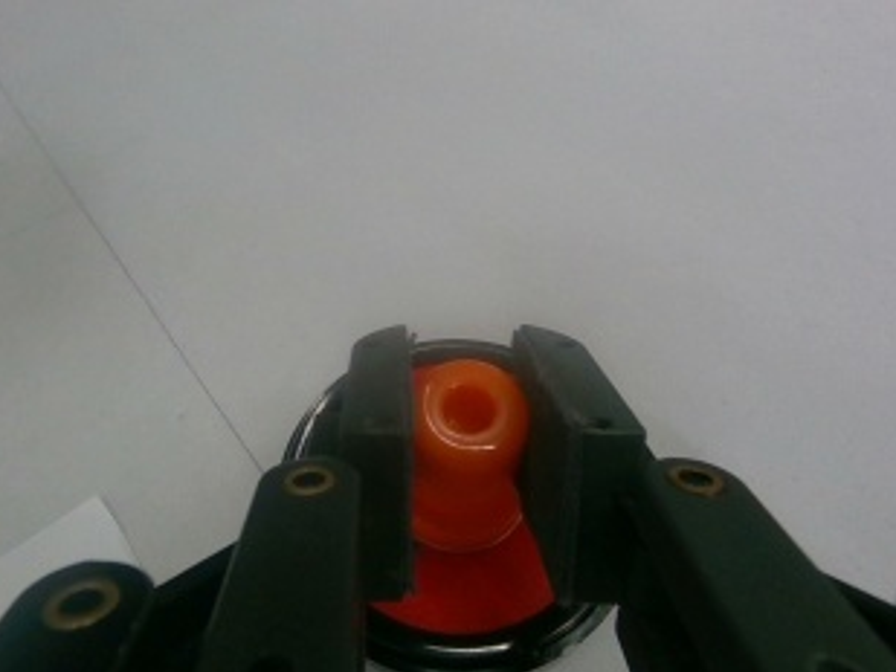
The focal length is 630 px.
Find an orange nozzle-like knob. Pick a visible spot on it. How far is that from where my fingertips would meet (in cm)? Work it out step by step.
Where the fingertips would meet: at (457, 395), depth ≈ 11.2 cm
Orange nozzle-like knob: at (471, 404), depth ≈ 9.6 cm
Ahead = object depth - fingertip depth = 9.6 - 11.2 = -1.6 cm
Right of the fingertips ≈ 0.1 cm
Down from the fingertips ≈ 0.0 cm
Distance = √(ahead² + right² + down²) = √((-1.6)² + 0.1² + 0.0²) = 1.6 cm
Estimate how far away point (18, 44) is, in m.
0.256
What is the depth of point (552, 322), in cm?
15.4
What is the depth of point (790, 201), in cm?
17.5
